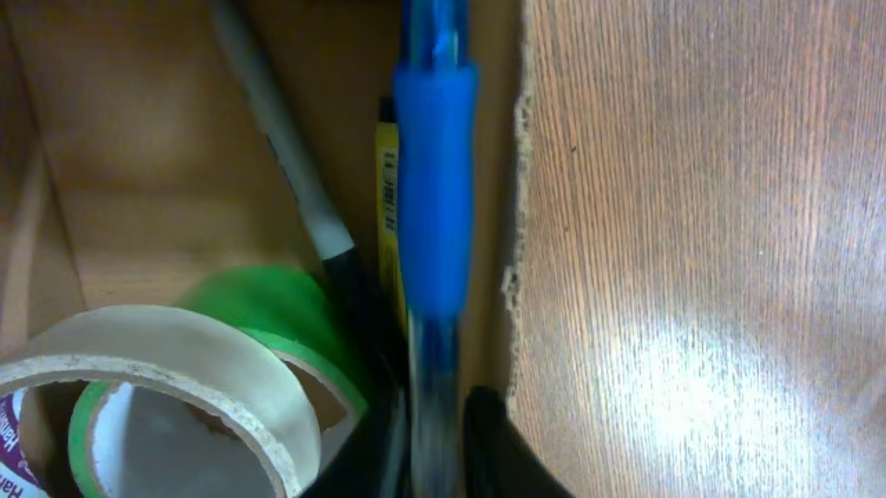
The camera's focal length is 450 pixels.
Along the gripper's forward direction, how far do the fingertips have left to the white tape roll? Don't use digits.
Fifteen millimetres.
Which way is the white tape roll, left or right of the gripper jaws?
Left.
For the white tape roll, give the up-or-down offset from the gripper's boresight in the wrist image. Don't use digits.
Four millimetres up.
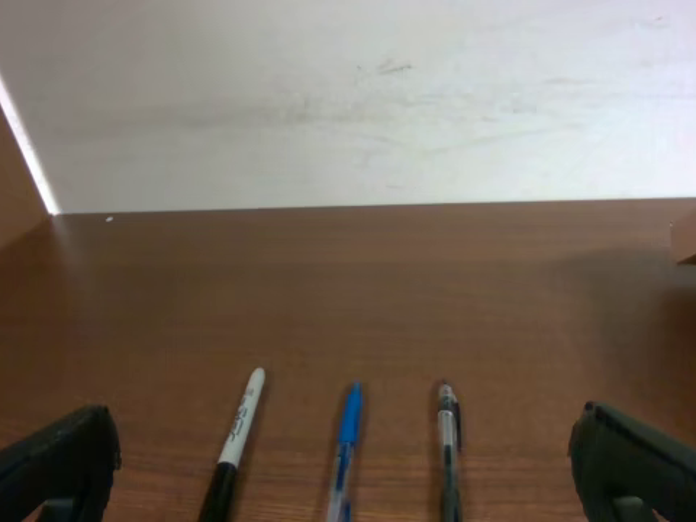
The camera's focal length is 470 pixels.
Along the gripper's forward direction, how far do the fingertips have left to the blue pen? Don't use digits.
One hundred thirty-eight millimetres.
For the blue pen, give the up-or-down offset from the gripper's boresight in the wrist image. Don't use digits.
One hundred fifty-nine millimetres down.
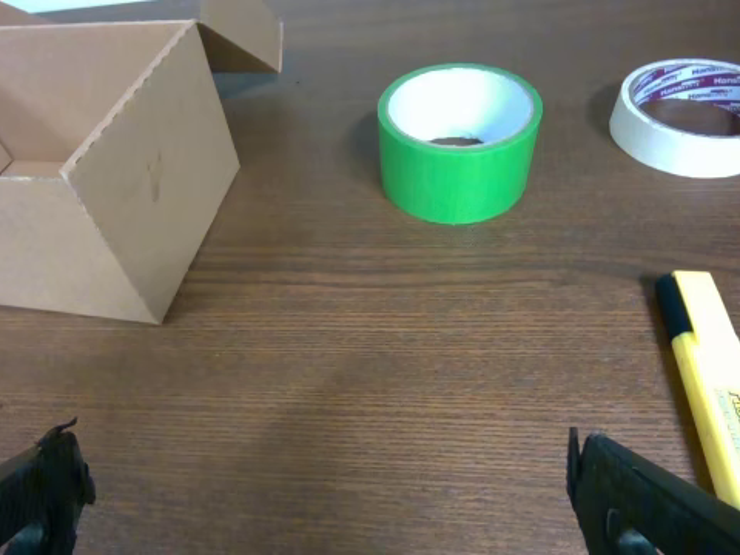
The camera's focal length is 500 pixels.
Along the gripper's forward direction, how far do the fingertips have left to the green tape roll near column 454, row 102? Don't use digits.
Two hundred sixty-four millimetres.
For the green tape roll near column 454, row 102, give the up-or-down offset from the gripper's boresight in the wrist image. Don't use digits.
Thirty-nine millimetres up.
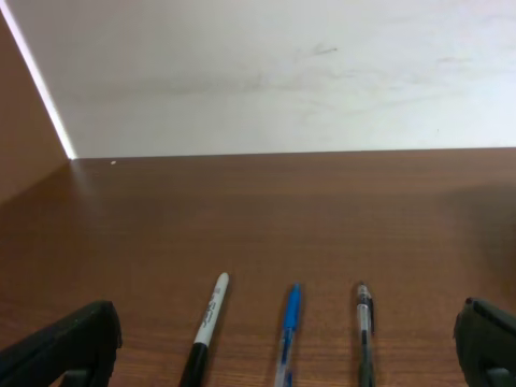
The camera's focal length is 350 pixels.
Along the gripper's forward direction, how far do the fingertips have left to the blue pen? Don't use digits.
One hundred fifty-three millimetres.
For the marker near column 202, row 340, give the up-or-down offset from the gripper's boresight in the wrist image. Don't use digits.
One hundred sixty-two millimetres down.
